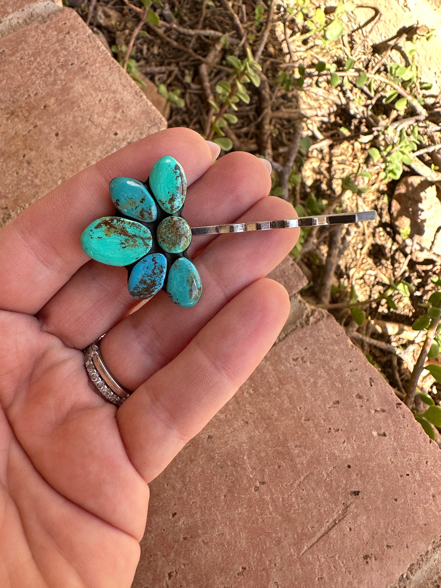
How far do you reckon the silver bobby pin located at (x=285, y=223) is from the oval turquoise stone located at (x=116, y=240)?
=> 4.7 centimetres
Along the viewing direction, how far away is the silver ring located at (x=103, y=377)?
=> 19.9 centimetres
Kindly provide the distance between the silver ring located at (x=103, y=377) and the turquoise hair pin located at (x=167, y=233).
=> 4.5 centimetres
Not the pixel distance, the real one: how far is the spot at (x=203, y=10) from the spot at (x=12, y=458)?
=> 19.9 centimetres
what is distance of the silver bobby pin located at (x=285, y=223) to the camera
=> 19.7 centimetres
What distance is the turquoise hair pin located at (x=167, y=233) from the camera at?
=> 19.6 centimetres
